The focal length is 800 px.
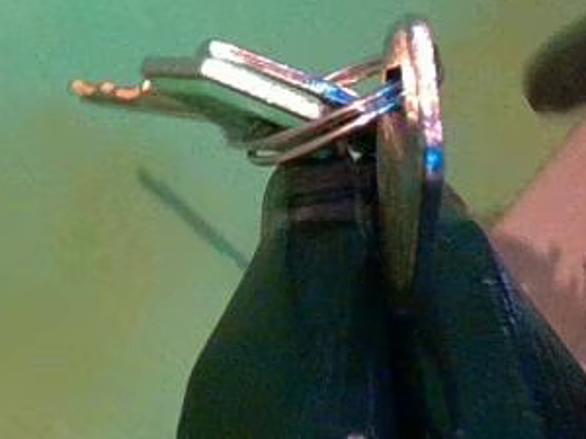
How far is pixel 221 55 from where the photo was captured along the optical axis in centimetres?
8.5

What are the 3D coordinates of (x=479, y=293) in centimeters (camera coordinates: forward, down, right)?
(7.0, 0.6, 1.6)

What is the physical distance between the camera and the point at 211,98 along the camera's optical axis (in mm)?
85

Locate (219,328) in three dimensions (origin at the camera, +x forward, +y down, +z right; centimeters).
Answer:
(7.5, 1.0, -0.7)

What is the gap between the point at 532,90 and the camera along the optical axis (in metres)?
0.172

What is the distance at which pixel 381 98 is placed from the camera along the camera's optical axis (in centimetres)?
7.9

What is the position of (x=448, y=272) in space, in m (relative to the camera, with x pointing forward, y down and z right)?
(0.072, 0.005, 0.014)

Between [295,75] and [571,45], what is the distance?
0.100 metres

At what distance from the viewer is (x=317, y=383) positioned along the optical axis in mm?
63

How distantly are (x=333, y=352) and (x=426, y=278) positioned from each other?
1.1 centimetres

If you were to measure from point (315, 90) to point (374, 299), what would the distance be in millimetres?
24

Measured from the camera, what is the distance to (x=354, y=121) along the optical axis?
0.270ft

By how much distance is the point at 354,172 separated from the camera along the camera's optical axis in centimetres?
8.6

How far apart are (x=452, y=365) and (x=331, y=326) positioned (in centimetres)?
1.0

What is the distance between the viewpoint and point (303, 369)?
0.064 meters

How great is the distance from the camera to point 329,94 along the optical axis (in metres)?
0.084

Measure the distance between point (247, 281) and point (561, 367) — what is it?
29 millimetres
